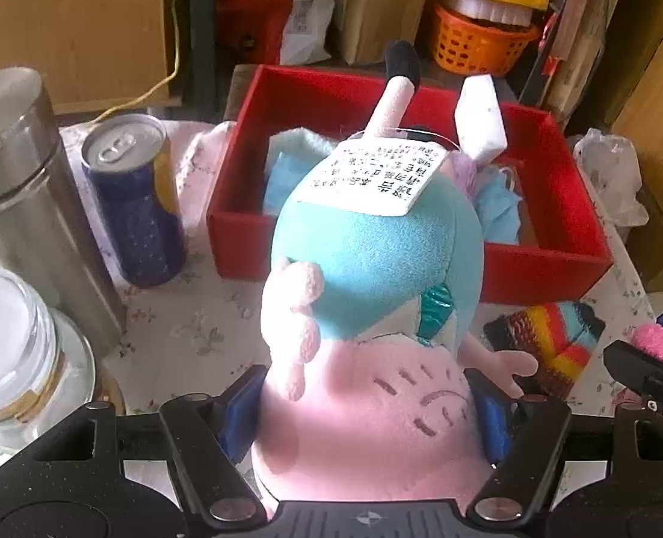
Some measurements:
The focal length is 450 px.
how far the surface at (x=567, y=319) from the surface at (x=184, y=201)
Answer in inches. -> 12.2
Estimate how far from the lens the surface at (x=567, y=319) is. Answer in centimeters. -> 28.1
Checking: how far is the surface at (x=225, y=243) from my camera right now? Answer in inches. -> 11.3
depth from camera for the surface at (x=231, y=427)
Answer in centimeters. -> 10.1
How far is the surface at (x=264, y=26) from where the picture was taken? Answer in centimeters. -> 66.1
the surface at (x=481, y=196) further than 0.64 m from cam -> no
